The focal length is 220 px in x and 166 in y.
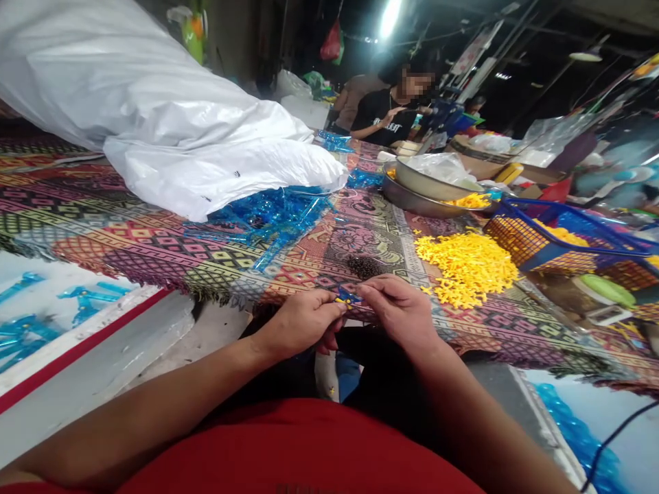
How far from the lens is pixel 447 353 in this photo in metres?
0.246

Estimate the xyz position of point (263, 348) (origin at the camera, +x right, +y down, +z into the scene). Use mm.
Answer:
(-63, 127, 201)

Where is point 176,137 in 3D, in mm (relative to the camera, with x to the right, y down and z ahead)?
(-256, -245, 341)

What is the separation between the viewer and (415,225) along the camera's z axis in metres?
0.630

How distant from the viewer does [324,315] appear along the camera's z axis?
234 millimetres

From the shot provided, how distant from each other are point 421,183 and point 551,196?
48.5 centimetres

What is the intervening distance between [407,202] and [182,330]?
95.2cm

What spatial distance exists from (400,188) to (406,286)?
486 millimetres

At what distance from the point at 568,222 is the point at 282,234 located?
806mm

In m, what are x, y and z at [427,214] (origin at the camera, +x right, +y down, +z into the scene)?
(0.290, -0.131, 0.677)

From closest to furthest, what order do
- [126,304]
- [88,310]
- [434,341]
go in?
[434,341] < [126,304] < [88,310]

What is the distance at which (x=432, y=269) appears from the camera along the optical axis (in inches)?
19.05

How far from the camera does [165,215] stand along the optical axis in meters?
0.385

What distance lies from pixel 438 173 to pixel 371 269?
1.438 feet

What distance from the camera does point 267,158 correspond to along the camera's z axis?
421 mm

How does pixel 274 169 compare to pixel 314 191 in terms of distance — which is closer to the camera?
pixel 274 169

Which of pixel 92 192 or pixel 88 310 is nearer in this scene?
pixel 92 192

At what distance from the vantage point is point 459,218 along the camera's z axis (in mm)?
752

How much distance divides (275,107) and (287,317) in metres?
0.611

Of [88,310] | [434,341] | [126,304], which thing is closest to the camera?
[434,341]

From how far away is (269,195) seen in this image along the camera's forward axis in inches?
19.30

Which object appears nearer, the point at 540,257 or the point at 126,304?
the point at 126,304

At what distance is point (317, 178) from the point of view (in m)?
0.494
